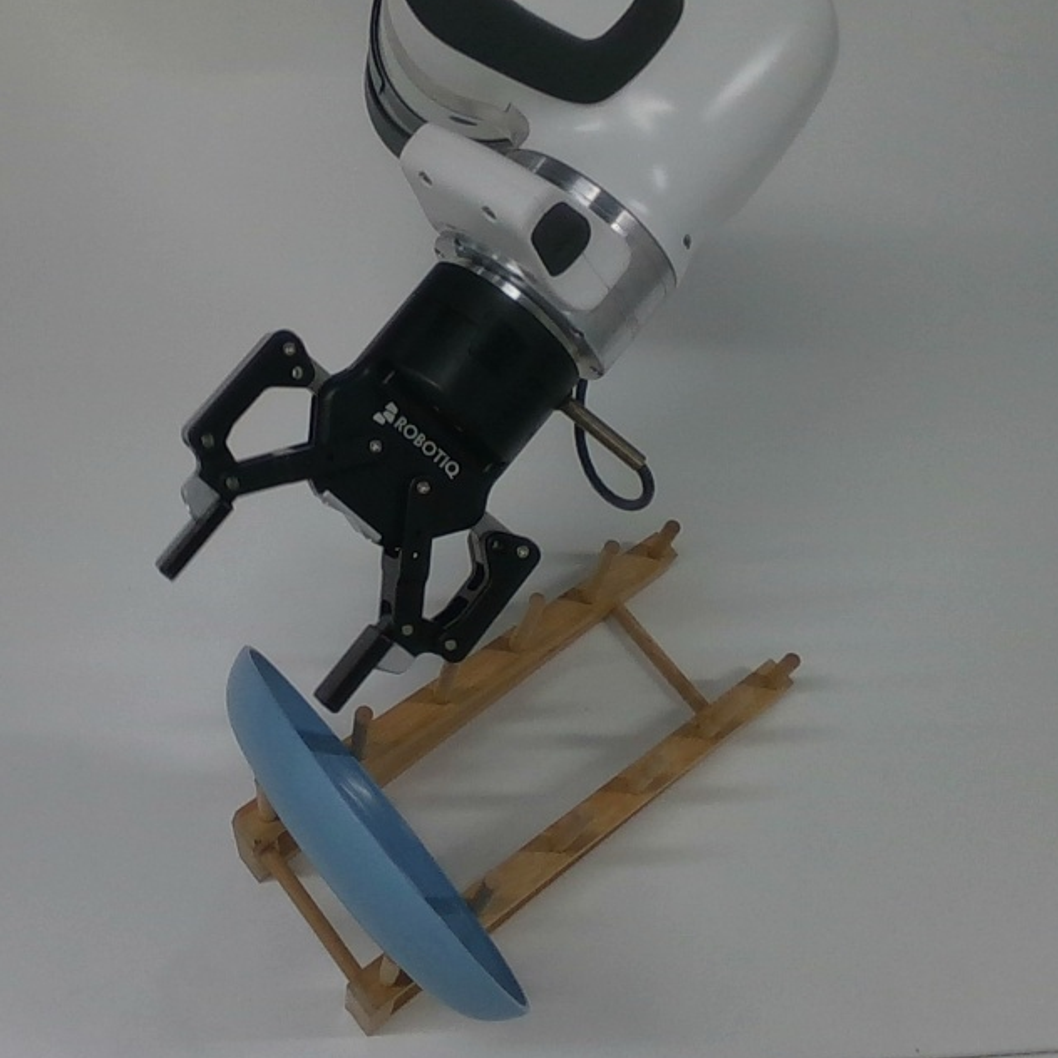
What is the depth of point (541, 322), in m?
0.589
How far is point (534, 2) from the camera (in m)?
0.559
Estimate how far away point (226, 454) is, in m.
0.572
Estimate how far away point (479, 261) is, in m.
0.582
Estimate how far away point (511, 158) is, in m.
0.526
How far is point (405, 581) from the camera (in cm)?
58.2
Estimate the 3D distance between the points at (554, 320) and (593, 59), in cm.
9.9
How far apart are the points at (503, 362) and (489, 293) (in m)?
0.027
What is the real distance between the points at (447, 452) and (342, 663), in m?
0.094
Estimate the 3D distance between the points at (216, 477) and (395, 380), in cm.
7.9
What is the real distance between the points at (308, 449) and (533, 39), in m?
0.178
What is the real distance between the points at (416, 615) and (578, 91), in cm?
21.2
